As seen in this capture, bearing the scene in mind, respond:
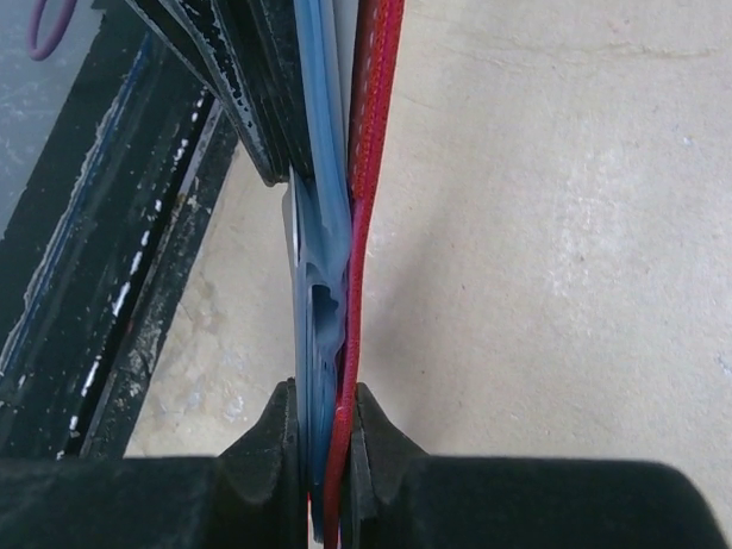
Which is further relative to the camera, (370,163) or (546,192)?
(546,192)

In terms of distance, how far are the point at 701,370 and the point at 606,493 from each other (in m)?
0.188

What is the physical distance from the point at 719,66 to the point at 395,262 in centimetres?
15.6

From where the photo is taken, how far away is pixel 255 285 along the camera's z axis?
0.844 feet

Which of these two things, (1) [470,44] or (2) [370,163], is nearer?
(2) [370,163]

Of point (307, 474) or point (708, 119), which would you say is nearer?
point (307, 474)

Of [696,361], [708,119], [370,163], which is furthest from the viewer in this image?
[708,119]

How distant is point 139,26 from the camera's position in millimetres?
335

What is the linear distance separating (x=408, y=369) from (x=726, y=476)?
0.378ft

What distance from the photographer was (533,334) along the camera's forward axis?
21.2 centimetres

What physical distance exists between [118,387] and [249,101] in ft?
0.693

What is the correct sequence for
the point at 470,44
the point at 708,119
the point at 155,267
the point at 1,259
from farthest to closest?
the point at 1,259
the point at 155,267
the point at 470,44
the point at 708,119

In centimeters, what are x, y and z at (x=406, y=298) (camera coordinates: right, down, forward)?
(1.7, 1.1, 23.2)

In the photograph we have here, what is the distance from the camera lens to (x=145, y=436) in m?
0.250

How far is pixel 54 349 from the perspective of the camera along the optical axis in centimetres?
27.8

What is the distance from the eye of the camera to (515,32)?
0.257 m

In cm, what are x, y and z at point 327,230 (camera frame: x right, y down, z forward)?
(-0.7, -0.8, 9.1)

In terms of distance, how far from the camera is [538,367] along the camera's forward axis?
207 mm

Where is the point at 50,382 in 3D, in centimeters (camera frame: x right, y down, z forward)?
(-17.5, 6.0, 27.3)

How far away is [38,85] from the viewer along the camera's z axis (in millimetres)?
350

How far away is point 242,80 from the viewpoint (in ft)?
0.373

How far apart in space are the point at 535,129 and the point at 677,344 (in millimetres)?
108

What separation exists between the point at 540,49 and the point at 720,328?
145 millimetres
